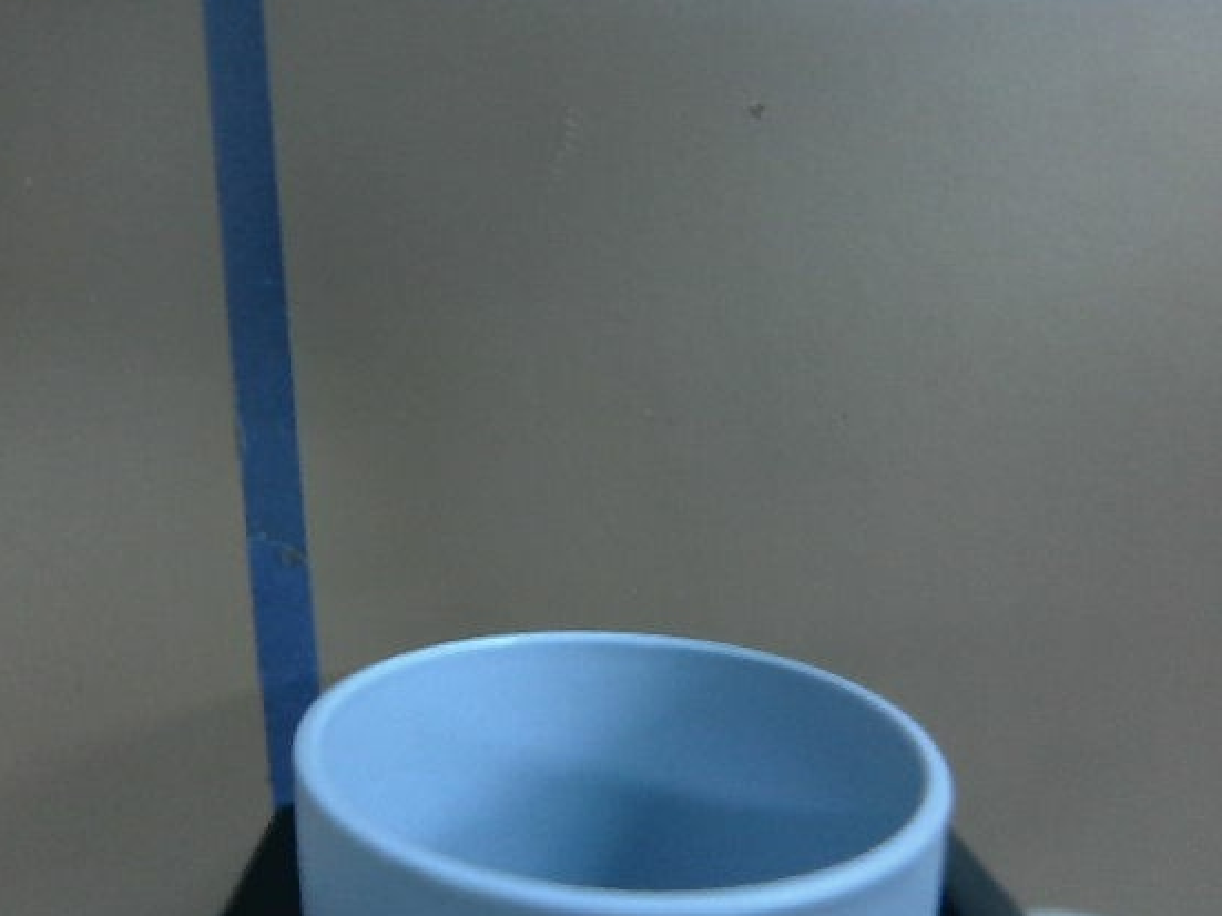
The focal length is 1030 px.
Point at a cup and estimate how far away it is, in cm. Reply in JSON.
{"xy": [548, 810], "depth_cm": 16.3}
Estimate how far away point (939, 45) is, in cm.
19.6
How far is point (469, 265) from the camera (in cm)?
18.2
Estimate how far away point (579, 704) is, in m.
0.169
